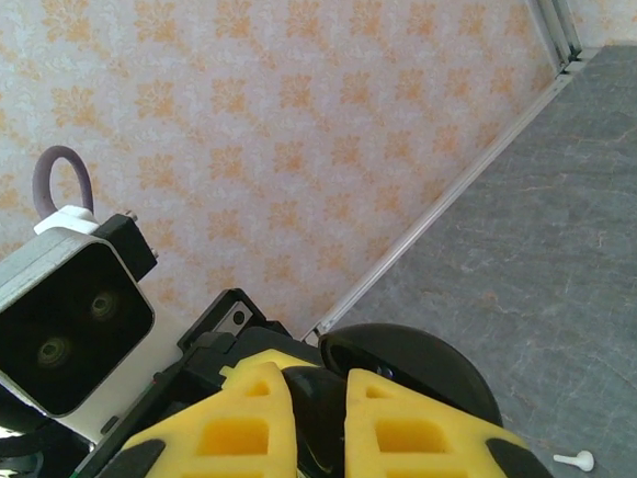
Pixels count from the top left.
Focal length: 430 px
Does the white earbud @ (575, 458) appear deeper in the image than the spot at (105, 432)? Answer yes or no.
Yes

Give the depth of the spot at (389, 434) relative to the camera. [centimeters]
7.1 cm

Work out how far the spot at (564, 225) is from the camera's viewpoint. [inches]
20.9 in

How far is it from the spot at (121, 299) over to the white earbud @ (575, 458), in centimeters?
42.5 cm

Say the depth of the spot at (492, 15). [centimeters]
67.2 cm

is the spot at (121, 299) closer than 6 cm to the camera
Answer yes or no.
No

